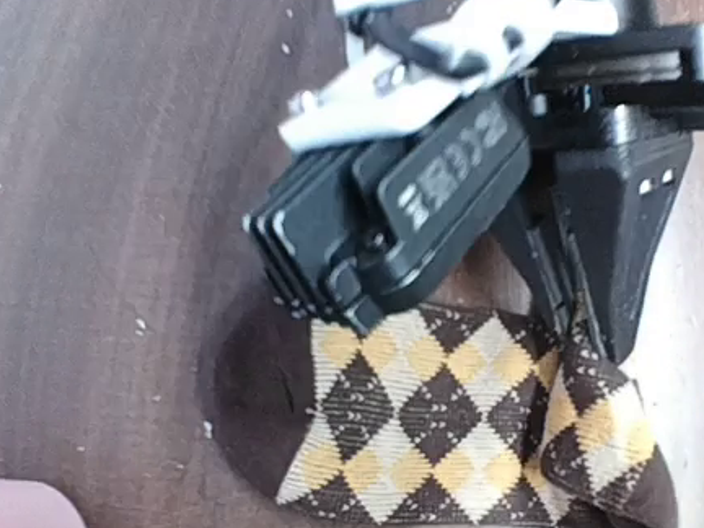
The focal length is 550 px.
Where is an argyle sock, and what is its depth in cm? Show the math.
Position in the image: (463, 418)
Opposite edges: (433, 521), (465, 310)
Apparent size = √((465 - 433)² + (521 - 310)²) = 213 px
Physical size ≈ 7.3 cm
Depth = focal length × physical size / apparent size = 550 × 7.3 / 213 = 18.8 cm
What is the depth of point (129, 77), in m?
0.21
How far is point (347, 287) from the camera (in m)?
0.08
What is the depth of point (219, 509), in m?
0.17
